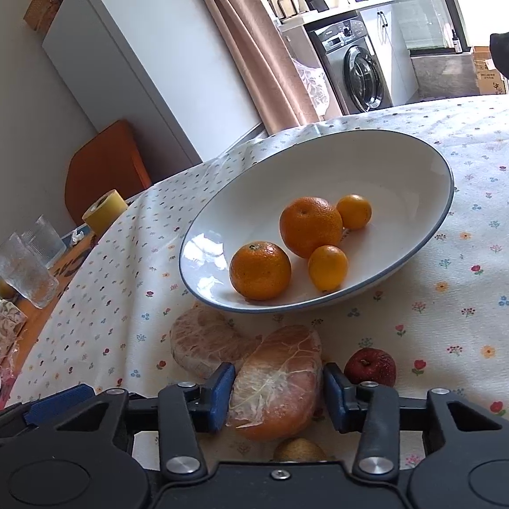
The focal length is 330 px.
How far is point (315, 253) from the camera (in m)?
0.196
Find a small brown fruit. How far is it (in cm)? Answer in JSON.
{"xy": [297, 450], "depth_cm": 11.6}
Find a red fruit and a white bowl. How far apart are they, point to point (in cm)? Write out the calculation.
Red fruit: pixel (370, 366), depth ≈ 14.4 cm
White bowl: pixel (425, 159), depth ≈ 20.8 cm
Offset in the image plane ≈ 14.5 cm
Depth offset = 20.8 - 14.4 = 6.4 cm
Straight-line distance = √(offset in the image plane² + depth offset²) = √(14.5² + 6.4²) = 15.8 cm
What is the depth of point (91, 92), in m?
0.912
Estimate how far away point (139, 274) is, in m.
0.307
